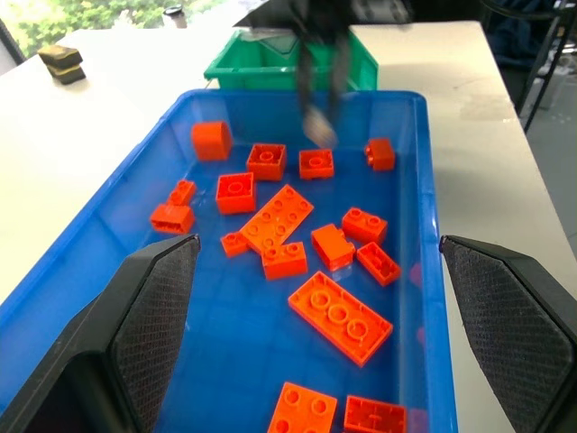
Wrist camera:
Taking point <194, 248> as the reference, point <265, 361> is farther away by 11 centimetres.
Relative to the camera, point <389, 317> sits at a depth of 22 centimetres.
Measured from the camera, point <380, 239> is 26 centimetres away.
